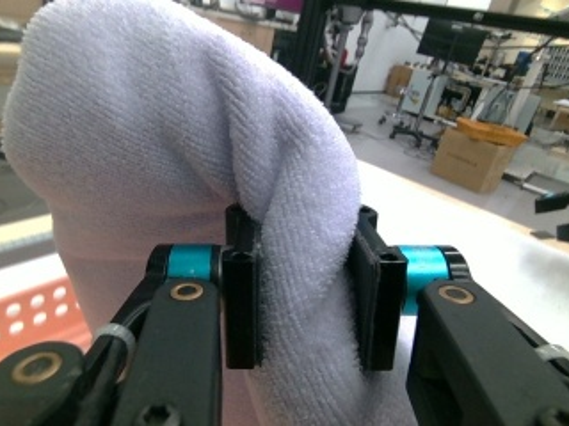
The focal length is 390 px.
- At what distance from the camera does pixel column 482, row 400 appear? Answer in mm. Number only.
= 51
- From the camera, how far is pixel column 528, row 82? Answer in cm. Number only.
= 351.9
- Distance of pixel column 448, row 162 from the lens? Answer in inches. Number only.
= 116.3
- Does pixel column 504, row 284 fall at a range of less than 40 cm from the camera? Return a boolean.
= False
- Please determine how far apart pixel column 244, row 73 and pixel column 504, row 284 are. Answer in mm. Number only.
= 510
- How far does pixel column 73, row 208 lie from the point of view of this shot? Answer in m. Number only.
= 0.101
